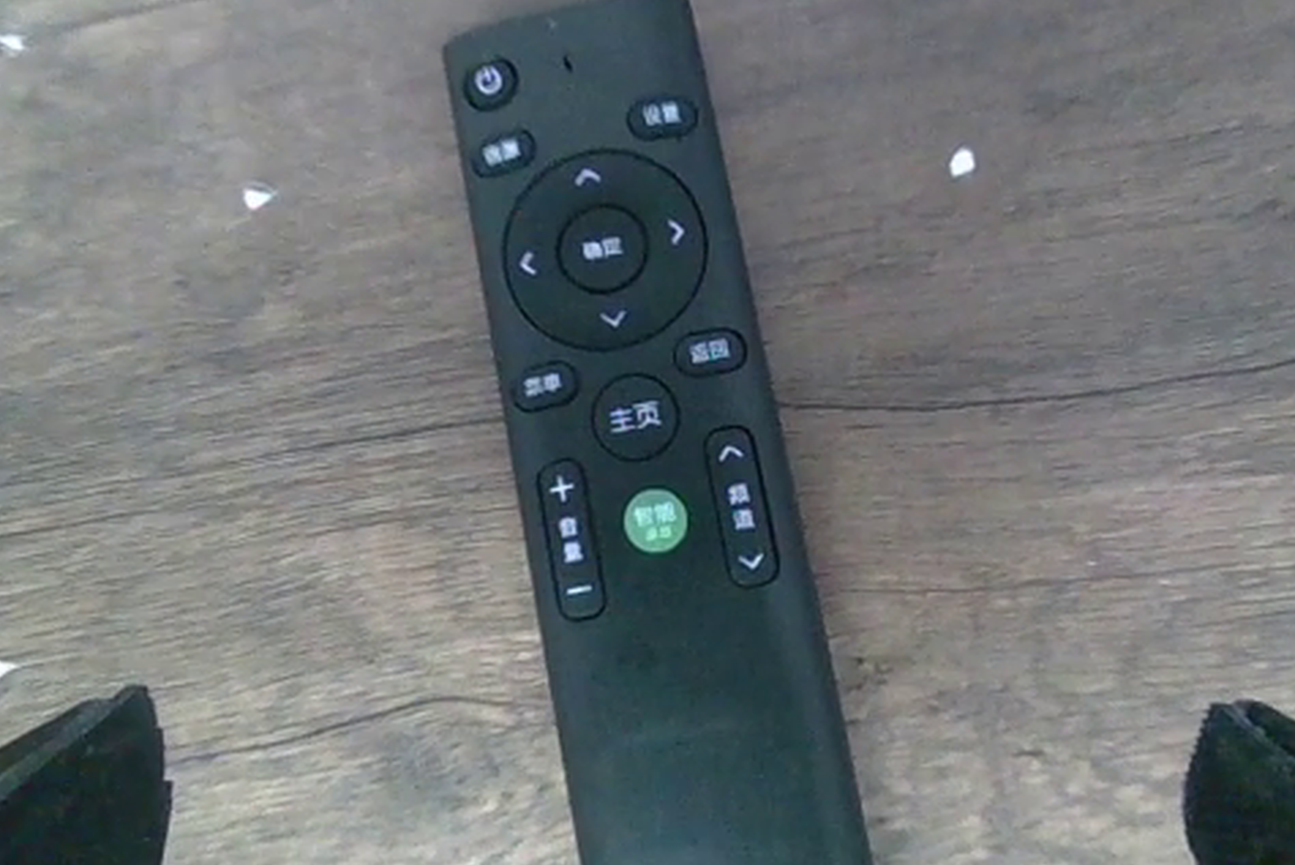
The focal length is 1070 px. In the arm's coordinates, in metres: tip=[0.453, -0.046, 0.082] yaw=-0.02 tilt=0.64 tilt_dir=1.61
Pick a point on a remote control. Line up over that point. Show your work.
Remote control: pixel (726, 863)
Spot straight below the gripper: (712, 712)
Gap right in the image: about 0.001 m
Gap up in the image: about -0.019 m
Image right, in the arm's axes = (cos(yaw), sin(yaw)) = (cos(-0.02), sin(-0.02)) = (1.000, -0.020)
Image up, in the arm's axes = (-sin(yaw), cos(yaw)) = (0.020, 1.000)
Move = gap right * image right + gap up * image up = 0.001 * (1.000, -0.020) + (-0.019) * (0.020, 1.000) = (0.001, -0.019) m
Goal = tip + move = (0.453, -0.046) + (0.001, -0.019) = (0.454, -0.065) m
Distance to move = sqrt(0.001^2 + (-0.019)^2) = 0.019 m
Already lined up (within 0.02 m)? 0.019 < 0.02, so yes
